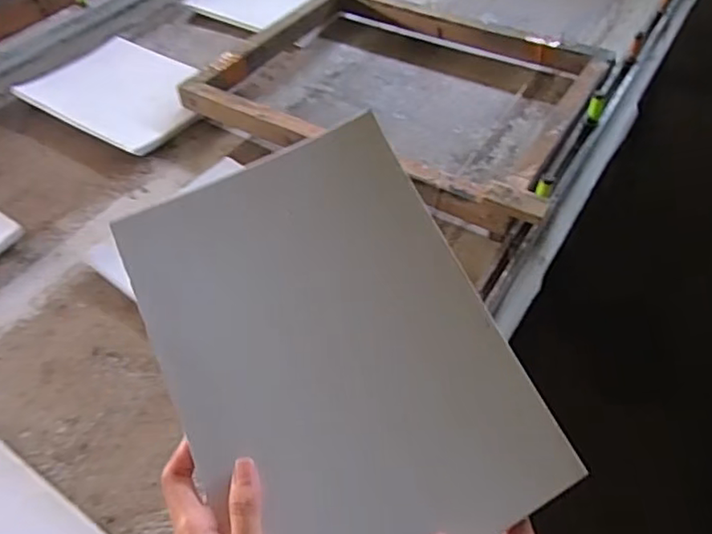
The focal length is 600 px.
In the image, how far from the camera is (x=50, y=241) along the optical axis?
0.699 meters

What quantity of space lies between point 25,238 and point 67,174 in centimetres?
12.1

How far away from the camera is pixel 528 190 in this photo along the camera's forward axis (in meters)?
0.659

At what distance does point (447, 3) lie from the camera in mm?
1074

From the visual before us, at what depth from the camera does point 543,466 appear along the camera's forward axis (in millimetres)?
363

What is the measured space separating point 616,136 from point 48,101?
829 millimetres

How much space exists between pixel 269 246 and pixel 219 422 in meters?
0.115

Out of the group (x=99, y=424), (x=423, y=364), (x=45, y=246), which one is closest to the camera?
(x=423, y=364)

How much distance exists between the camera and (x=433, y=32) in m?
0.965

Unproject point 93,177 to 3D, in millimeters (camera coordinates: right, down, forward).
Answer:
(-350, -120, 780)

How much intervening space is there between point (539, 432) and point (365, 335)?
0.119 m

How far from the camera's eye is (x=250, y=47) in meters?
0.915

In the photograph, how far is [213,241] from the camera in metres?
0.388

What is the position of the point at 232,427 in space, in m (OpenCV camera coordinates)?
(-0.074, 0.095, 0.361)

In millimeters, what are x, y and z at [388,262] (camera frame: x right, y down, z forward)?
(21, -4, 399)

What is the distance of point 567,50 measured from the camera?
88.1 centimetres

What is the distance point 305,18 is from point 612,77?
1.615 ft

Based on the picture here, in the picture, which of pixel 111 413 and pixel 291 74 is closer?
pixel 111 413

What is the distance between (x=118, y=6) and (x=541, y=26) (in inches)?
30.17

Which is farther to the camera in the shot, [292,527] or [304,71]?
[304,71]

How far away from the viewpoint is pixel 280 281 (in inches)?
15.54

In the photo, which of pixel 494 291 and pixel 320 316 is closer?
pixel 320 316

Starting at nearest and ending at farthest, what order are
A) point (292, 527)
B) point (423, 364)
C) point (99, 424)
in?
point (292, 527) < point (423, 364) < point (99, 424)
